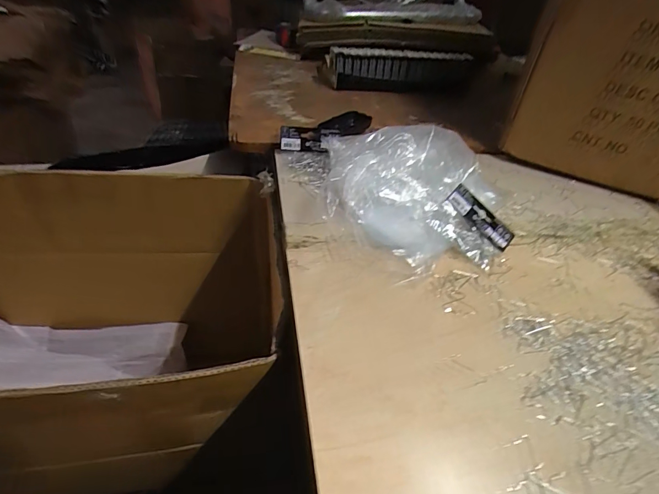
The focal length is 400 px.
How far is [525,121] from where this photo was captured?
680 mm

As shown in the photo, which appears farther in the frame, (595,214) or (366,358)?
(595,214)

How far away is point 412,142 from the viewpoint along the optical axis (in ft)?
1.783

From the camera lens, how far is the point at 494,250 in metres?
0.505

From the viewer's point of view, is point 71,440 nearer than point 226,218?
Yes

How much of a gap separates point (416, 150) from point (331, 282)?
23.8 centimetres

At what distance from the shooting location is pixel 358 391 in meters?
0.343

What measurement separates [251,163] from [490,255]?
43.4 cm

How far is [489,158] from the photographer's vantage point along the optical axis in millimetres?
722

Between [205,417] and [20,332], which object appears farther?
[20,332]

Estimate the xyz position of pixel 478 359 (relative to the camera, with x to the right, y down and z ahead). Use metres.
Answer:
(0.140, 0.105, 0.377)

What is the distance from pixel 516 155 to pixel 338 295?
0.483 m

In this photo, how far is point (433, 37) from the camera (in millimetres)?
971

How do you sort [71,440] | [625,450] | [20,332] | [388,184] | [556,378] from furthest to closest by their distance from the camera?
[20,332] > [388,184] > [71,440] > [556,378] > [625,450]

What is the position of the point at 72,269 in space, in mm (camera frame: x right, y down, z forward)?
(-458, 39, 718)

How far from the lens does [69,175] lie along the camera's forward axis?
0.600 m

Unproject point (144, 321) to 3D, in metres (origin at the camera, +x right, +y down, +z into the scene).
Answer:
(-0.366, 0.147, 0.797)

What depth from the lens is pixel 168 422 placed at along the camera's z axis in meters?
0.432

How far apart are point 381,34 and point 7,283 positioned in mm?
934

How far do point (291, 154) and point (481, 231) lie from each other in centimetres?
31.3

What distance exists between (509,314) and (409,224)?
0.163 m

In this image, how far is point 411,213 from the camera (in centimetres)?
52.9

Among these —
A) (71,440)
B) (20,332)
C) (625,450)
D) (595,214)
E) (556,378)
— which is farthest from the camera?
(20,332)
